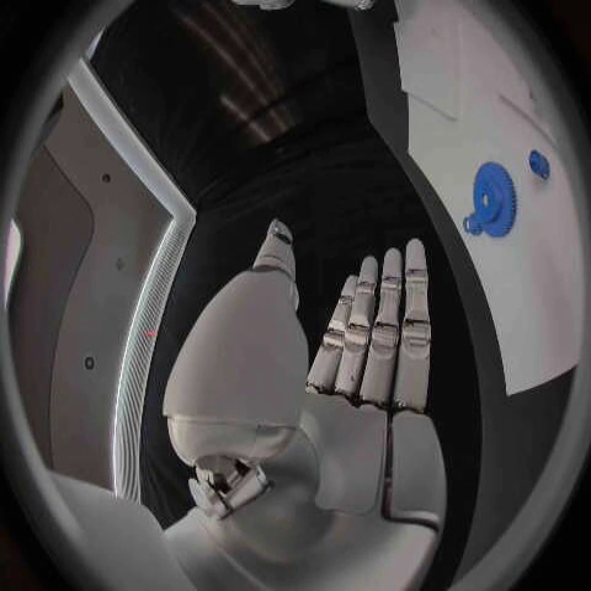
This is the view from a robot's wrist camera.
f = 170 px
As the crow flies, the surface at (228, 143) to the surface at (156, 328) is 138.1 centimetres.
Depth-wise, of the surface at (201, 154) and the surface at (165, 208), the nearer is the surface at (201, 154).
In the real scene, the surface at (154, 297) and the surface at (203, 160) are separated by 105.0 centimetres, point to point.
